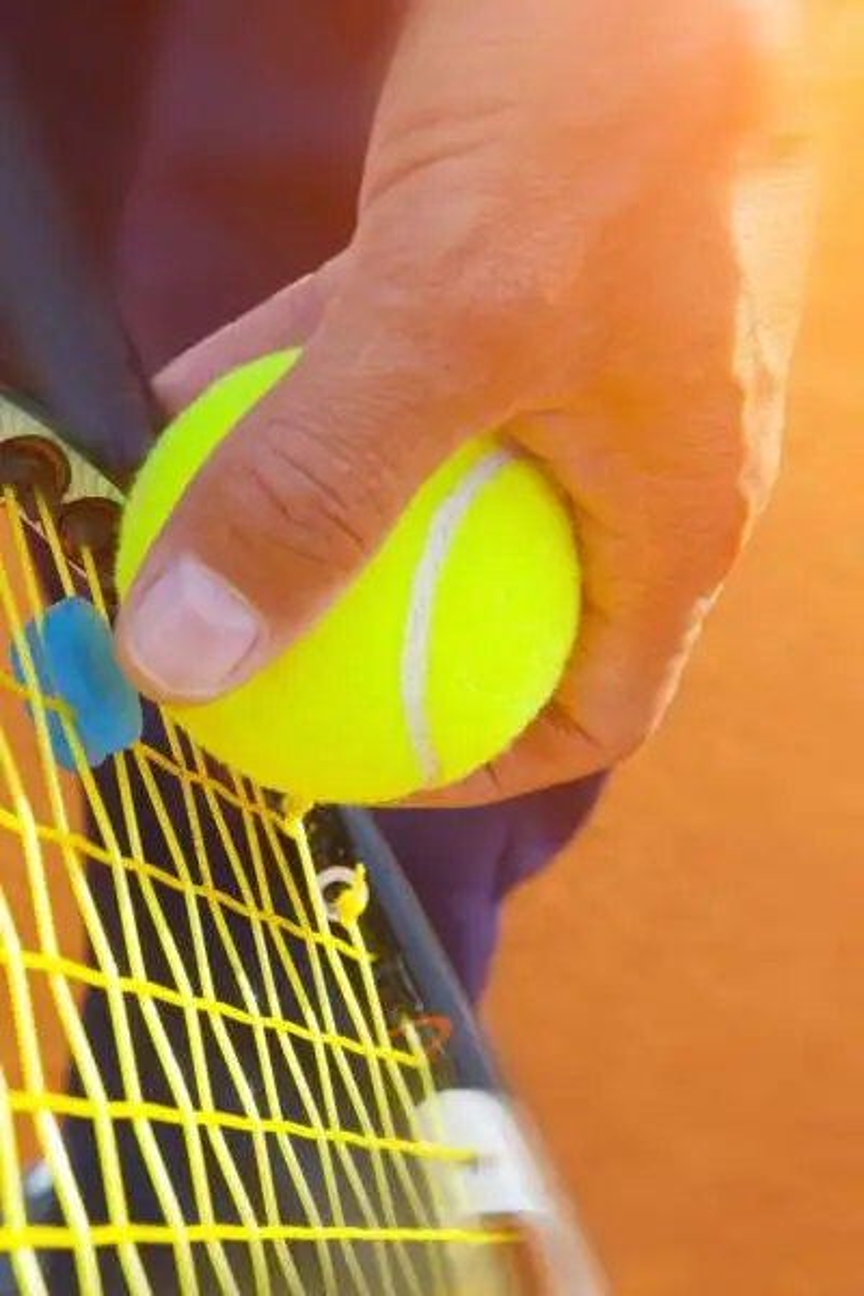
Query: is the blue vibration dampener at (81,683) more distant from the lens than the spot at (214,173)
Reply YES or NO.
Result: NO
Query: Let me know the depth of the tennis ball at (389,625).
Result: 42.6 cm
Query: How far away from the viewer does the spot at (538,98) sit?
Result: 40.5 cm
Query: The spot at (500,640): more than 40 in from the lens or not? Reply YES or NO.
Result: NO
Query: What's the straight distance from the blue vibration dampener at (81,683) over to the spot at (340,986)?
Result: 8.4 cm
